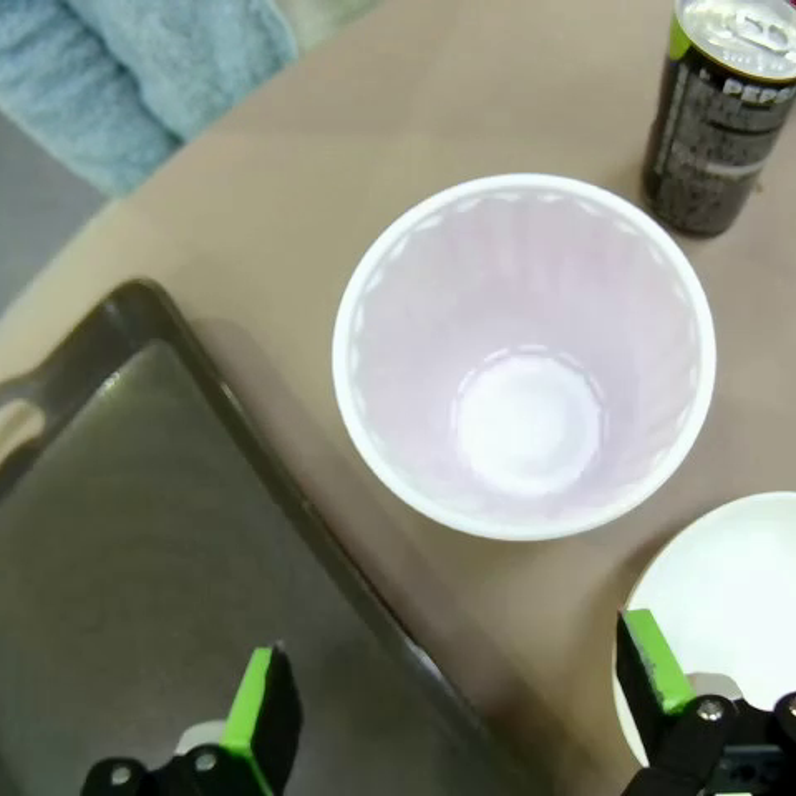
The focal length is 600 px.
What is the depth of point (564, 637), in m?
0.223
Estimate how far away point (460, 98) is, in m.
0.286
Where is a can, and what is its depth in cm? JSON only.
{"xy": [742, 57], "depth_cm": 14.5}
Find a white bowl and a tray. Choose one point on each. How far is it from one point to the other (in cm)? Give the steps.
White bowl: at (524, 340), depth ≈ 24.5 cm
Tray: at (87, 609), depth ≈ 25.5 cm
Difference across the image ≈ 24.6 cm
Depth difference = 25.5 − 24.5 = 1.0 cm
Straight-line distance = √(difference across the image² + depth difference²) = √(24.6² + 1.0²) = 24.6 cm
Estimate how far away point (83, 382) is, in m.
0.280
